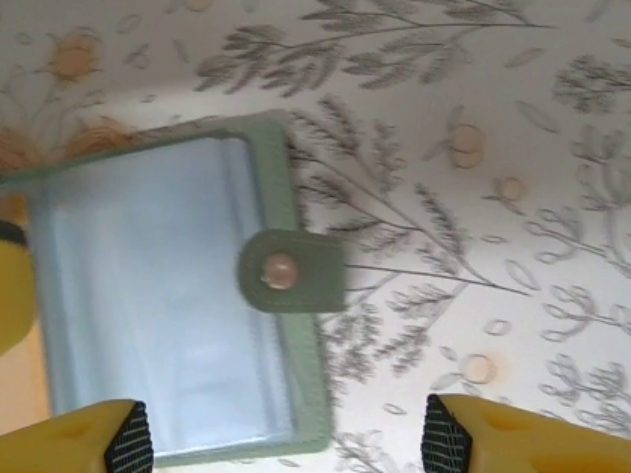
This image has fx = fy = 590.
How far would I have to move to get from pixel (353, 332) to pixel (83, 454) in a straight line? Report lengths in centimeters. I'd say 12.1 centimeters.
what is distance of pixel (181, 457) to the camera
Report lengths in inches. Roughly 7.3 inches.
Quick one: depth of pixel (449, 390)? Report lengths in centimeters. Maybe 18.3 centimeters.
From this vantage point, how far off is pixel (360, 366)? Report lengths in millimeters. Looks like 186 millimeters.
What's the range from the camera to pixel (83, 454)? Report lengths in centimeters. Pixel (83, 454) sits about 7.1 centimeters away.
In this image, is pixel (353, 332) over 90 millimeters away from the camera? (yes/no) Yes.
